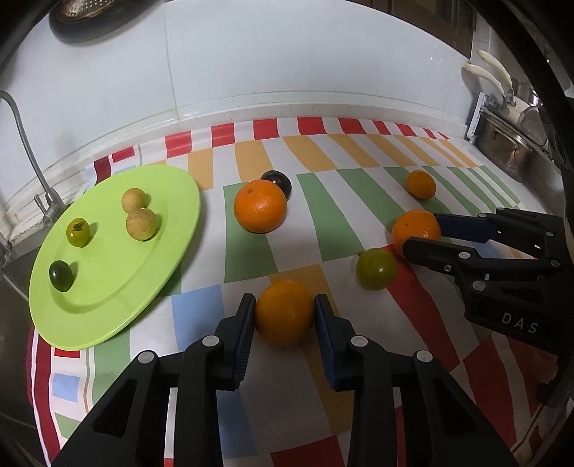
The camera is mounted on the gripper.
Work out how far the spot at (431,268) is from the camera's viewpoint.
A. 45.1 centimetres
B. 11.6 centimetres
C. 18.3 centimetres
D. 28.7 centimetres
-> B. 11.6 centimetres
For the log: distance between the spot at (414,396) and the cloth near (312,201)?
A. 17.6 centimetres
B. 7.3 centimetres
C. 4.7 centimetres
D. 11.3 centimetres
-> A. 17.6 centimetres
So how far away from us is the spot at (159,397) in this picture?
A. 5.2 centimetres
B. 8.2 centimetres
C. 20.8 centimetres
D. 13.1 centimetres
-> A. 5.2 centimetres
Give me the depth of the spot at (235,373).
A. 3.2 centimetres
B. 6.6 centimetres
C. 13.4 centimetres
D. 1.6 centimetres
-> B. 6.6 centimetres
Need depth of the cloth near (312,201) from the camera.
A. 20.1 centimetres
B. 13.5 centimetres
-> A. 20.1 centimetres
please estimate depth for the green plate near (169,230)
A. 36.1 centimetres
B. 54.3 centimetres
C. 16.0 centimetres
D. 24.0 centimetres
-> C. 16.0 centimetres
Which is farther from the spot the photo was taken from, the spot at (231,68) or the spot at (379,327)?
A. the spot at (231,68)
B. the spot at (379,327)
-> A. the spot at (231,68)
